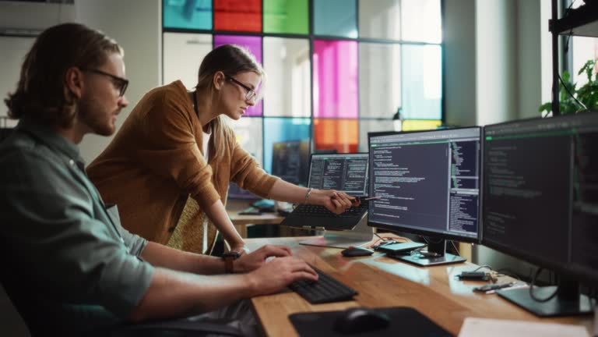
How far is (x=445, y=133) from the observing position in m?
1.49

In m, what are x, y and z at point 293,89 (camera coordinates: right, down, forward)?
(-0.06, -0.78, 4.55)

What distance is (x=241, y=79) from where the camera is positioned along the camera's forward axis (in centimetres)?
195

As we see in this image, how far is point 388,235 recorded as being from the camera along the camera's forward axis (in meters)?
2.18

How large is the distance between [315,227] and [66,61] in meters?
1.20

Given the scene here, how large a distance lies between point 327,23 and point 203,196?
129 inches

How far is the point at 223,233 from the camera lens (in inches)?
72.4

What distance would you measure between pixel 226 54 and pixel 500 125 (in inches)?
45.7

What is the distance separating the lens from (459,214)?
1.43m

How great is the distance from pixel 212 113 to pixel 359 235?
2.76ft

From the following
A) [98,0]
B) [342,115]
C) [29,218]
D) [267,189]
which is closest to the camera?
[29,218]

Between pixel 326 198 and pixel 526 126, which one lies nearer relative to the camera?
pixel 526 126

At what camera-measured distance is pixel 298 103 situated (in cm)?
455

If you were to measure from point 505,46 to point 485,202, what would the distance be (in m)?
3.73

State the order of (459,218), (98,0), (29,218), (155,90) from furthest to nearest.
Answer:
(98,0)
(155,90)
(459,218)
(29,218)

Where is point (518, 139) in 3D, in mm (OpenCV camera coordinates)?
(536, -71, 1120)

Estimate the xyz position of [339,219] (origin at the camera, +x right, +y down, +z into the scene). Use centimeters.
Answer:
(17, 22, 195)

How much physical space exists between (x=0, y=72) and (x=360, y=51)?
3.53 meters

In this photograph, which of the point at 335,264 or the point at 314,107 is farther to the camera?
the point at 314,107

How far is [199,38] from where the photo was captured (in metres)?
4.34

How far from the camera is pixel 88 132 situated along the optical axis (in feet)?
3.75

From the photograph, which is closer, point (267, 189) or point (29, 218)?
point (29, 218)

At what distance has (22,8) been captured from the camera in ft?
13.2
